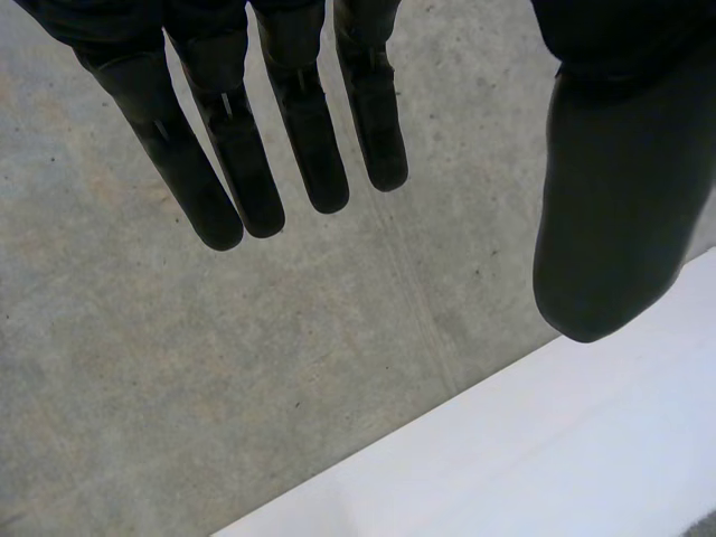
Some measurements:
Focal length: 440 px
**What distance separates the spot at (695, 269) from the camera? In m, please.**
Estimated at 0.722 meters.

**What distance separates the spot at (363, 395) from the camera? In m, please.**
Roughly 0.604 meters from the viewpoint.

**Where along the depth axis is the spot at (309, 243), counting from the camera? In m, please.**
Looks like 0.567 meters.

